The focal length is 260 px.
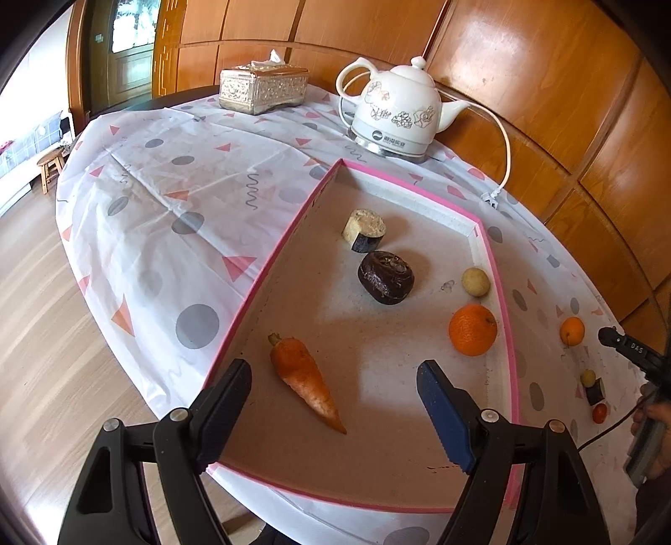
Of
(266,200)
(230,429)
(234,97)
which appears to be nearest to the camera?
(230,429)

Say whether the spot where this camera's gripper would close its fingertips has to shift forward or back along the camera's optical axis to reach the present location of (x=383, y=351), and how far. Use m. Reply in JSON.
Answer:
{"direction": "forward", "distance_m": 0.035}

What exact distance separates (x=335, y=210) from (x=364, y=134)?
0.230 metres

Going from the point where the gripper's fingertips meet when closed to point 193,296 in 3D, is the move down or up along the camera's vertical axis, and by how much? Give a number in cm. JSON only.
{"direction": "up", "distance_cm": 3.2}

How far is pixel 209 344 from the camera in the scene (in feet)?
0.464

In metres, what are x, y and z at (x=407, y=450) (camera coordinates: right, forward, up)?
(0.044, 0.128, -0.094)

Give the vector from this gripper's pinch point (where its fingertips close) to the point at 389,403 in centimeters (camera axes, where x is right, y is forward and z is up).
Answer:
(3.5, 1.4, -3.3)

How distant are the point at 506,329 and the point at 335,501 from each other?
6.86 inches

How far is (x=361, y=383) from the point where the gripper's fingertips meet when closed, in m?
0.032

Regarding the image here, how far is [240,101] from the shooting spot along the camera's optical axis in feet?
1.229

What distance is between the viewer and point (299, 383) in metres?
0.125

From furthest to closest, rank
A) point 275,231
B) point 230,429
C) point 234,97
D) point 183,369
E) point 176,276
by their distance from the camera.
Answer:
point 234,97, point 275,231, point 176,276, point 183,369, point 230,429

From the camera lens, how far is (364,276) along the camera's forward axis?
0.179 metres

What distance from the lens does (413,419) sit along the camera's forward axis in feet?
0.462

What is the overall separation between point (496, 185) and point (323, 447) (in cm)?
52.9

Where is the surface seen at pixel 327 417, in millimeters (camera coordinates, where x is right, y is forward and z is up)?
(-3, 125, -66)

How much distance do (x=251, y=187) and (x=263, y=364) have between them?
0.188m

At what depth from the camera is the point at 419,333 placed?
18.1 cm

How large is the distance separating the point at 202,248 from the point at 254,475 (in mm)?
160

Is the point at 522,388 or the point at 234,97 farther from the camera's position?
the point at 234,97

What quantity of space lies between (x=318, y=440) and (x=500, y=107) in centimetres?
57.5

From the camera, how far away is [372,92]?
319 millimetres

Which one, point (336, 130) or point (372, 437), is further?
point (336, 130)

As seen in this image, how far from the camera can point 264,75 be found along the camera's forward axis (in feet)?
1.103

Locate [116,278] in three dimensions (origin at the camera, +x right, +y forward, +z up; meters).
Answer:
(-0.178, 0.156, 0.011)

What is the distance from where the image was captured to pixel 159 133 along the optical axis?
294mm
